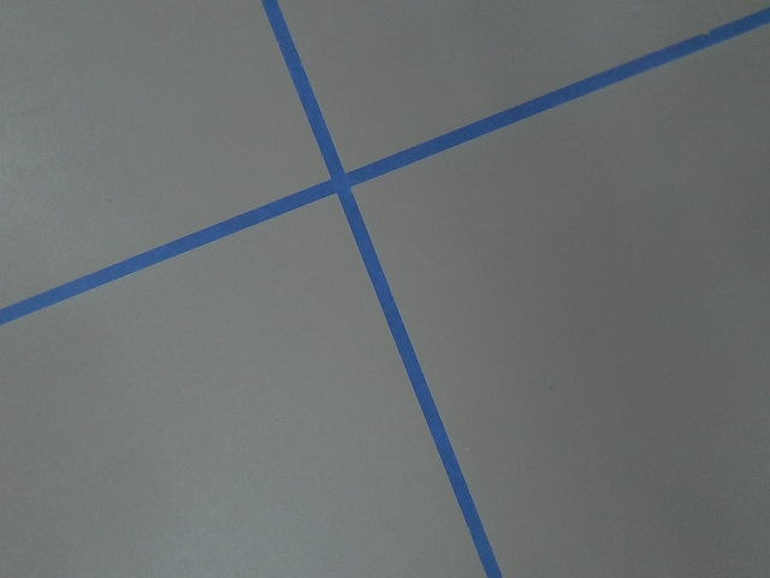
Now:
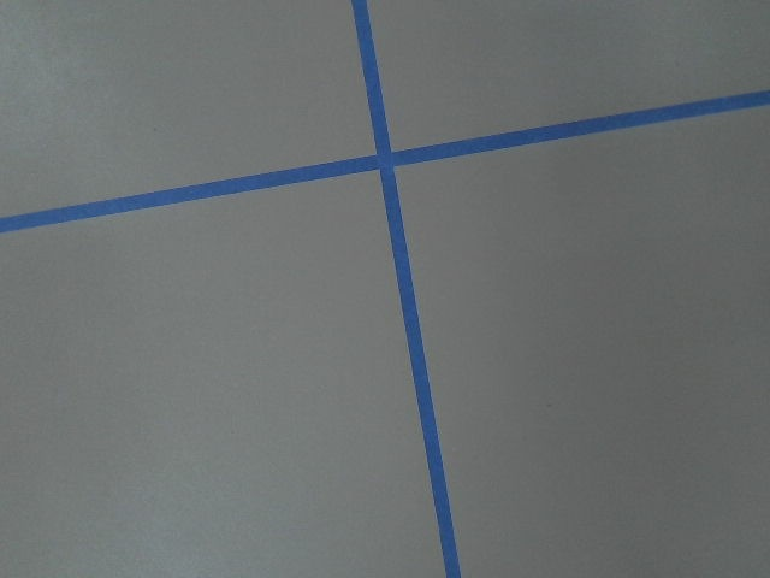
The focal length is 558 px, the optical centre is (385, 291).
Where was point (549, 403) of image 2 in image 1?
[551, 386]
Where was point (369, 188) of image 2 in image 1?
[331, 213]
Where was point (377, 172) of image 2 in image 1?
[335, 196]
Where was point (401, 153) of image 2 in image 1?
[354, 173]
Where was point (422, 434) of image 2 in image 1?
[434, 442]
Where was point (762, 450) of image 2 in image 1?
[769, 388]
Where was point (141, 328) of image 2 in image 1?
[137, 397]
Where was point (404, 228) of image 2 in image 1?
[373, 245]
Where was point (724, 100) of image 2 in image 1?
[660, 53]
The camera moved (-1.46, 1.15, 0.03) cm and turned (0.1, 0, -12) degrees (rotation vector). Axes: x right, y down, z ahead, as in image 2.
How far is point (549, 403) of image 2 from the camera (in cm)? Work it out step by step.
Same point in image 1: (551, 386)
Lens distortion: small
With the camera's turn undone = (551, 386) rotated by (-0.1, 0, 12) degrees = (528, 419)
Shift in x = 528 - 549 = -21 px
Pixels from centre = 528 - 385 = 143 px
Depth = (focal length * move right - pixels from centre * move ahead) / shift = (558 * (-1.46) - 143 * 0.03) / (-21) = (-814.68 - 4.29) / (-21) = -818.97 / (-21) = 39.0 cm
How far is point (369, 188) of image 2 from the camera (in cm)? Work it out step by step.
Same point in image 1: (331, 213)
Lens distortion: small
With the camera's turn undone = (331, 213) rotated by (-0.1, 0, 12) degrees = (348, 204)
Shift in x = 348 - 369 = -21 px
Pixels from centre = 348 - 385 = -37 px
Depth = (focal length * move right - pixels from centre * move ahead) / shift = (558 * (-1.46) - (-37) * 0.03) / (-21) = (-814.68 - (-1.11)) / (-21) = -813.57 / (-21) = 38.7 cm
